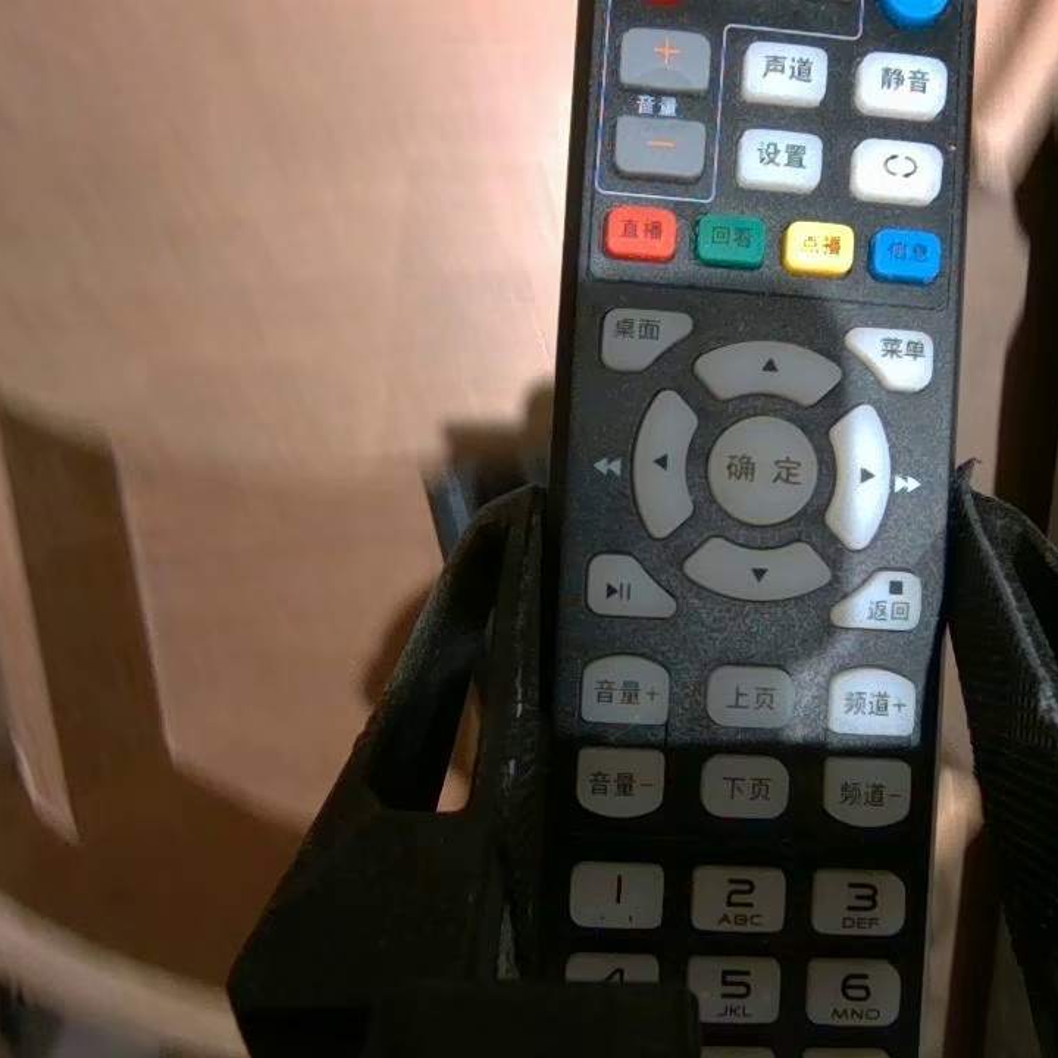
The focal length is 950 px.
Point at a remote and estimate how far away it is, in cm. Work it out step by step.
Pixel: (769, 115)
Endpoints: (548, 513), (946, 534)
Span in the image = sqrt((946 - 548)^2 + (534 - 513)^2) = 399 px
Real span ≈ 3.9 cm
Depth = focal length * real span / span in the image = 950 * 3.9 / 399 = 9.3 cm
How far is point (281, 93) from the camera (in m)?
0.237
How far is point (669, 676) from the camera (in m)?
0.092
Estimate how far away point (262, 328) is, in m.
0.245
